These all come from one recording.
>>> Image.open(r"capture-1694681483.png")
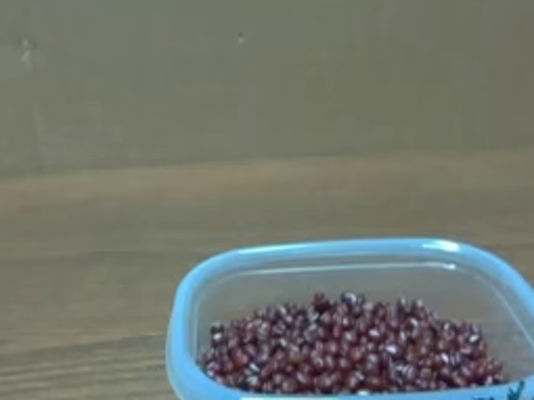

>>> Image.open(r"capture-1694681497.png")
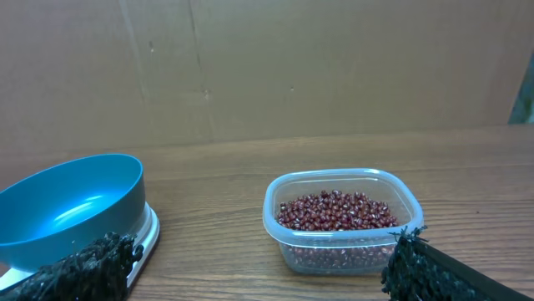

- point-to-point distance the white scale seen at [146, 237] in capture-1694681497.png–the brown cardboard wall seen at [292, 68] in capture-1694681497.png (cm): 42.0
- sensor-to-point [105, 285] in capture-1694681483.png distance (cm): 45.5
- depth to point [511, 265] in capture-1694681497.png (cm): 28.4
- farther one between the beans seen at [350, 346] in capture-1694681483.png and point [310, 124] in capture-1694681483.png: point [310, 124] in capture-1694681483.png
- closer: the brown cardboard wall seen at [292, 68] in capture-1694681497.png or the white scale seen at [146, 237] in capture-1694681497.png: white scale
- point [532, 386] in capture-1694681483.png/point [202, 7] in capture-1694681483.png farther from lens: point [202, 7] in capture-1694681483.png
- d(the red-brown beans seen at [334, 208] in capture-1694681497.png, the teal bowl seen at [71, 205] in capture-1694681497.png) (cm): 35.1
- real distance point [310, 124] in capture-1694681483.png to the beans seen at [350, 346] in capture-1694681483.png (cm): 34.0
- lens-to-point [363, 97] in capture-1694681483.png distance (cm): 62.3
